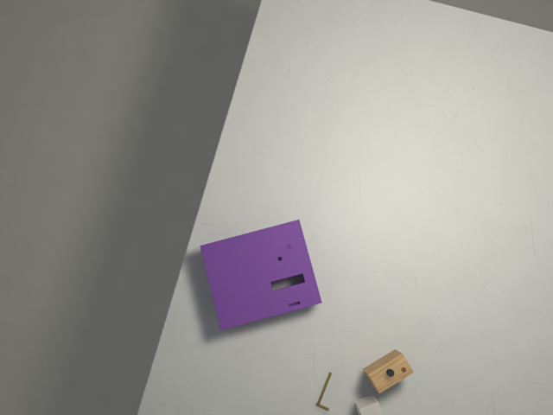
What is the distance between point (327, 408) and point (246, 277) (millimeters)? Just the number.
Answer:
307
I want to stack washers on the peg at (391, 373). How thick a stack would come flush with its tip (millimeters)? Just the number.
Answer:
12
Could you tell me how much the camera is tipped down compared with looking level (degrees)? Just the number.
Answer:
82
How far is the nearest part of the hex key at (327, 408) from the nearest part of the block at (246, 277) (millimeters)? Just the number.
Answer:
138
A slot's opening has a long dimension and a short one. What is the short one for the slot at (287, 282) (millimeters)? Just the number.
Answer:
18
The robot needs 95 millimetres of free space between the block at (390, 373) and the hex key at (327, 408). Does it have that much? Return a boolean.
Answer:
false
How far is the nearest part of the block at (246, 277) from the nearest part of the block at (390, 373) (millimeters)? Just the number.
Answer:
158
